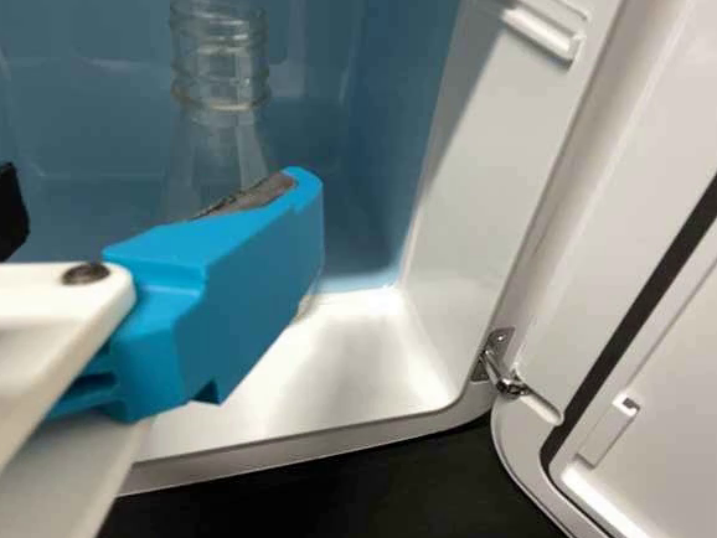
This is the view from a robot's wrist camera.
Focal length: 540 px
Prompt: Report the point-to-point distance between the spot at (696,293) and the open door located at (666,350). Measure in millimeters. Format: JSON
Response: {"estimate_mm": 23}

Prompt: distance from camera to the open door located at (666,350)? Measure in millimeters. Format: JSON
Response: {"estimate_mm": 171}

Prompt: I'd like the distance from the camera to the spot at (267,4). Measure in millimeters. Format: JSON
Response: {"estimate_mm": 302}

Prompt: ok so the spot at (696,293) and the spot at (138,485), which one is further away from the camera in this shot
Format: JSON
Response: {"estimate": "spot at (138,485)"}

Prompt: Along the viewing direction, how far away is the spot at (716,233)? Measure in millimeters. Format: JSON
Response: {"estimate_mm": 146}

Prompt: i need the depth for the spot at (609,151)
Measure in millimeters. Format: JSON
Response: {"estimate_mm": 164}

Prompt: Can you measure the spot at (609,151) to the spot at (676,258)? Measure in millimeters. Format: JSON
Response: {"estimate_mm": 37}

